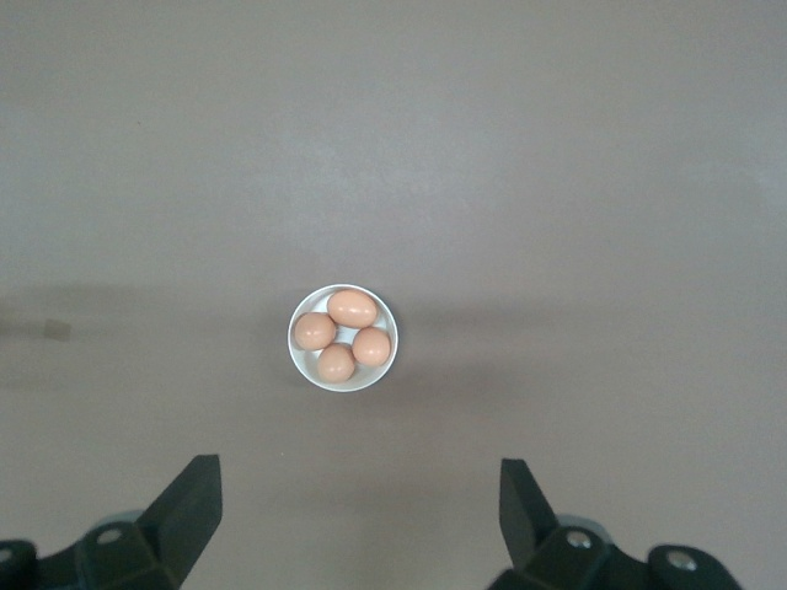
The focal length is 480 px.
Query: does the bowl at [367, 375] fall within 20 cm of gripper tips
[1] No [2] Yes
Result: 1
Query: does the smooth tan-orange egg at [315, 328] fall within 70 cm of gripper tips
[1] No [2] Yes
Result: 2
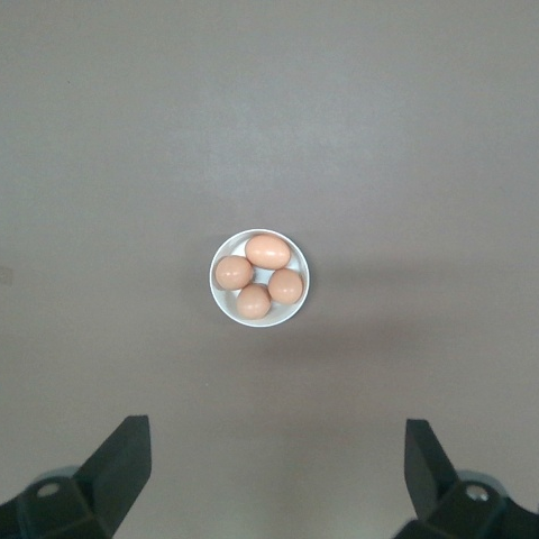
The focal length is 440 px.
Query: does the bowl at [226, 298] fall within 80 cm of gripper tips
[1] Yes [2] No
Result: 1
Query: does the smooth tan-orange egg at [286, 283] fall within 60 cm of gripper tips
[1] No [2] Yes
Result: 2
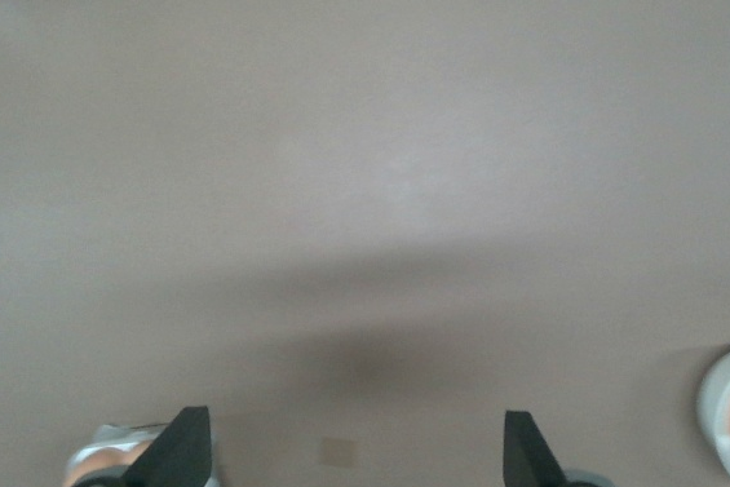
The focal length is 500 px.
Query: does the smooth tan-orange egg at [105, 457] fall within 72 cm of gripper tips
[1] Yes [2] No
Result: 1
